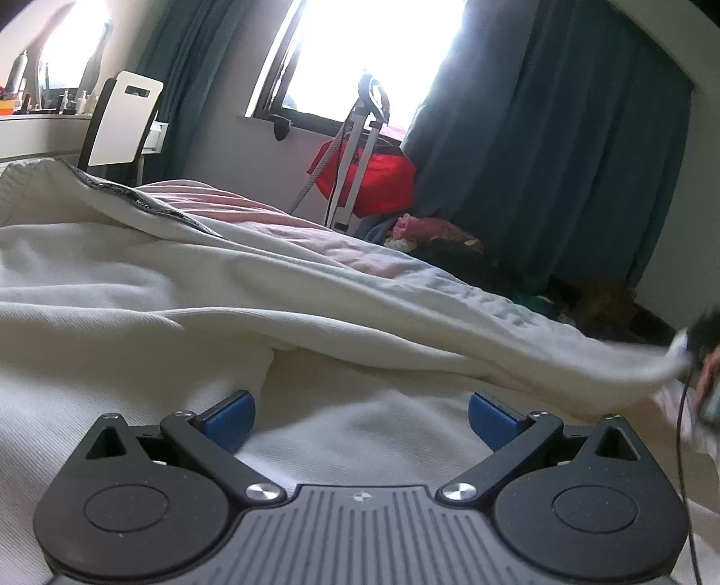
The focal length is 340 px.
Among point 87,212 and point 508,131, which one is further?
point 508,131

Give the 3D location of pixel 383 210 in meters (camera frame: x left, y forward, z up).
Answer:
(-0.070, 1.222, 0.377)

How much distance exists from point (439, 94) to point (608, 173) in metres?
0.995

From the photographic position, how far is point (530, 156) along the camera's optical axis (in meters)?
1.336

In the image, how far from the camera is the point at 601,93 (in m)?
1.184

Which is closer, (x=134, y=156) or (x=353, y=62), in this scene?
(x=134, y=156)

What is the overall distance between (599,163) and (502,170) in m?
0.592

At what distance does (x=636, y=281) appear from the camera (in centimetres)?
152.1

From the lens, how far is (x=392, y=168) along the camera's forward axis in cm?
114.7

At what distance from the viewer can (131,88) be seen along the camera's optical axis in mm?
769

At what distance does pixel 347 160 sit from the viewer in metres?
0.982

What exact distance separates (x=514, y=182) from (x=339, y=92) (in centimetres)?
94.2

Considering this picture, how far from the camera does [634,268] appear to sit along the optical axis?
150.0 cm

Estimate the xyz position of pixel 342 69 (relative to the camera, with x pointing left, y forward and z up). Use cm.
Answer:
(10.7, 134.6, 118.3)

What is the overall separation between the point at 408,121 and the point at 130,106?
121.4 cm

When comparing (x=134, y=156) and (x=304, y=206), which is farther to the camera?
(x=304, y=206)

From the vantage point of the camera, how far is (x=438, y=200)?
55.65 inches

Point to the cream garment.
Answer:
(189, 342)
